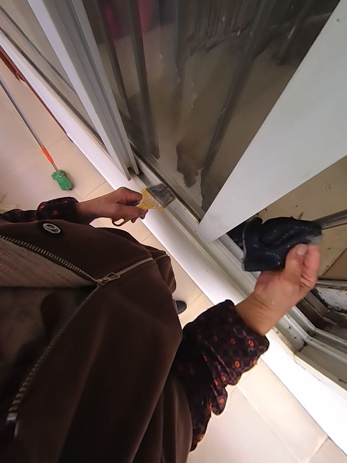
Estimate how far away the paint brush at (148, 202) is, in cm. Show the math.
Edge pixels: (112, 221), (175, 197)
Physical size parallel to the image plane ≈ 14.8 cm
Apparent size = √((175 − 112)² + (221 − 197)²) = 67 px
Focal length ≈ 170 px
Depth = focal length × physical size / apparent size = 170 × 14.8 / 67 = 37.6 cm
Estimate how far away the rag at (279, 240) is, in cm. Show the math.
Edge pixels: (227, 234), (322, 234)
Physical size parallel to the image plane ≈ 17.0 cm
Apparent size = 322 − 227 = 95 px
Depth = focal length × physical size / apparent size = 170 × 17.0 / 95 = 30.4 cm
